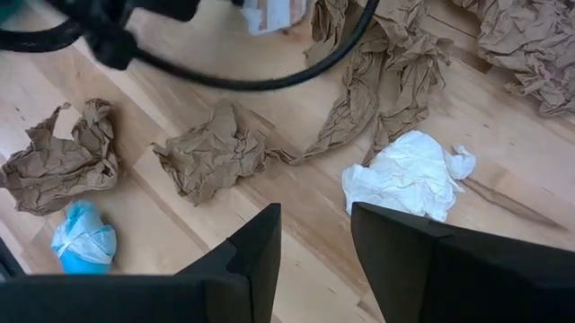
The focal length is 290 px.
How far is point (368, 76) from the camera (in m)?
0.206
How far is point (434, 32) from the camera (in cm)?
21.0
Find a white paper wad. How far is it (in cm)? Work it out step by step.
Position in the image: (409, 175)
Edge pixels: (344, 169), (464, 179)
Apparent size = √((464 - 344)² + (179 - 169)²) = 120 px
Physical size ≈ 7.3 cm
Distance = focal length × physical size / apparent size = 290 × 7.3 / 120 = 17.6 cm
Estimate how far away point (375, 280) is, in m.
0.084
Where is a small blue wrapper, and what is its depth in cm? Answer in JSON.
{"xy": [83, 238], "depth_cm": 22.0}
